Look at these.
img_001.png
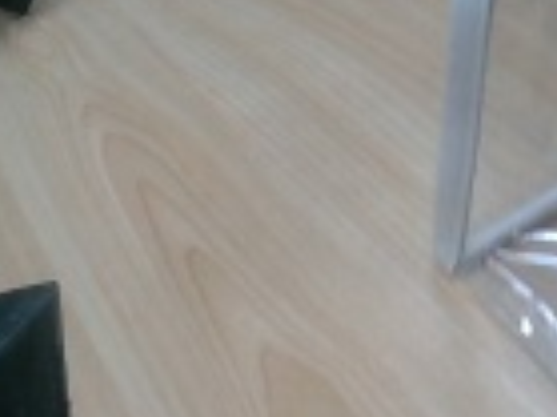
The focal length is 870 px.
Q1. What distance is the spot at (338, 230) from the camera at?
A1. 315 mm

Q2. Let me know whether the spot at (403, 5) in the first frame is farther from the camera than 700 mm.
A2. No

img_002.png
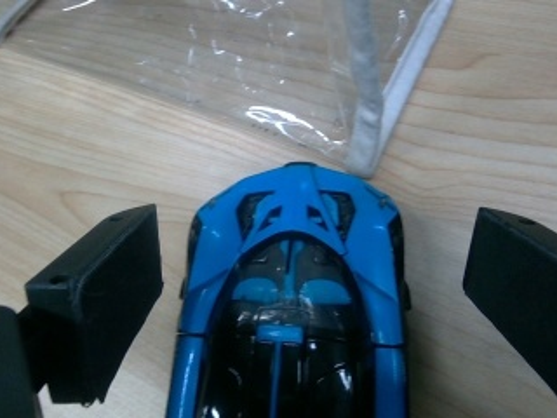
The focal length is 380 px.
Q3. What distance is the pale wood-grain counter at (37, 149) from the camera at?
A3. 184 mm

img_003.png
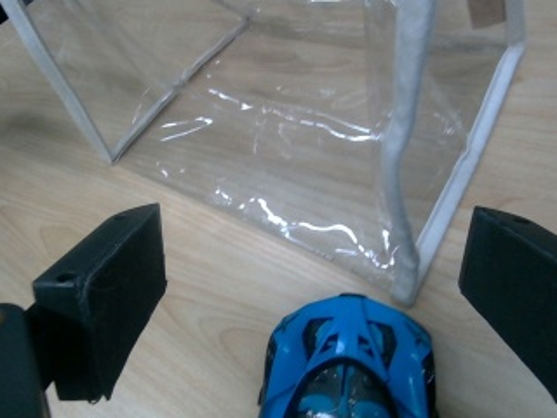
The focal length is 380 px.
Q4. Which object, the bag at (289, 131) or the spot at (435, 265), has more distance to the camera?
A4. The bag at (289, 131)

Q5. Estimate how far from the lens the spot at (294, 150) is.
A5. 257 mm

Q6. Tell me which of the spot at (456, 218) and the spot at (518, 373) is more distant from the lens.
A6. The spot at (456, 218)

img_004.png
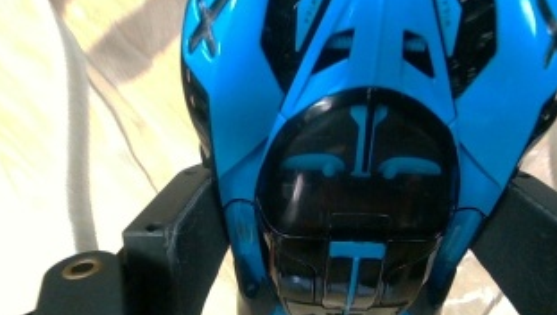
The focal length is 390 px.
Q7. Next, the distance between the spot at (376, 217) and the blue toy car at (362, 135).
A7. 17 mm

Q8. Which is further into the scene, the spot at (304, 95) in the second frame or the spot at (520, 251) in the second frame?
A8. The spot at (304, 95) in the second frame

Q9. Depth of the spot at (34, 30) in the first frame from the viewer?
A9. 475 mm

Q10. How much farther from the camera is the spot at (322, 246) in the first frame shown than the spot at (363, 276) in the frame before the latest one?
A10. 117 mm

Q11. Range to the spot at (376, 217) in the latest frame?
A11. 74 mm

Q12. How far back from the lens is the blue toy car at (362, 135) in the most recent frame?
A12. 67 mm

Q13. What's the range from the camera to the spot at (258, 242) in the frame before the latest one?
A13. 221 mm

